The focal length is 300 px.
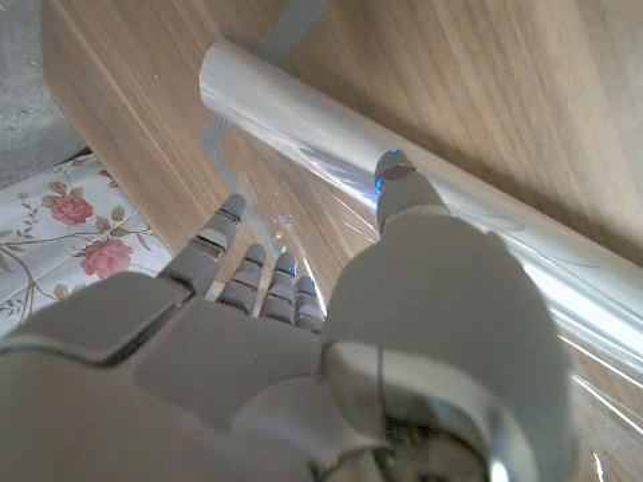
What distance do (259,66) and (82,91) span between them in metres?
0.324

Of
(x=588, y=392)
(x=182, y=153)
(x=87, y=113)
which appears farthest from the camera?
(x=87, y=113)

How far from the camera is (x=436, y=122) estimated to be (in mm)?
181

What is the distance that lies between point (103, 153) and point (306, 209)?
13.98 inches

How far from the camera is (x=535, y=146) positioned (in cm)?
16.4

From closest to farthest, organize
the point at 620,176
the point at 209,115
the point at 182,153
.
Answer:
1. the point at 620,176
2. the point at 209,115
3. the point at 182,153

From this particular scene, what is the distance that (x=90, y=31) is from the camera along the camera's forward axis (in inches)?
11.70

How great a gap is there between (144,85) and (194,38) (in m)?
0.101

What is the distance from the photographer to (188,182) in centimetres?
34.9

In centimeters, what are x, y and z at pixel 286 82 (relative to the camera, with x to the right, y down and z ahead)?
(-2.2, -9.0, 18.6)

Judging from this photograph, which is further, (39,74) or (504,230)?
(39,74)

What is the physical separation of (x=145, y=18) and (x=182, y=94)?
58 mm

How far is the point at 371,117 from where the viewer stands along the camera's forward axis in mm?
198

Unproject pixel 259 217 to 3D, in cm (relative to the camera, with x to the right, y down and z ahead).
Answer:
(-6.7, -2.2, 31.3)

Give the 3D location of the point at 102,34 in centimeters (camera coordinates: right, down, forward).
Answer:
(-21.7, -18.9, 28.9)

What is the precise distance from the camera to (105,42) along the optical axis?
29.4 centimetres

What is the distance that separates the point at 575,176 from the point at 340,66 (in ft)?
0.461

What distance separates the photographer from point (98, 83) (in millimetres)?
339

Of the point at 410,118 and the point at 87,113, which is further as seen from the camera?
the point at 87,113

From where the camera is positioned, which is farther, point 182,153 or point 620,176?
point 182,153

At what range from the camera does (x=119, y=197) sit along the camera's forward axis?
471 mm

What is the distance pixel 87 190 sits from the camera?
17.61 inches

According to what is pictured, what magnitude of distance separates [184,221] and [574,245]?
0.403 metres
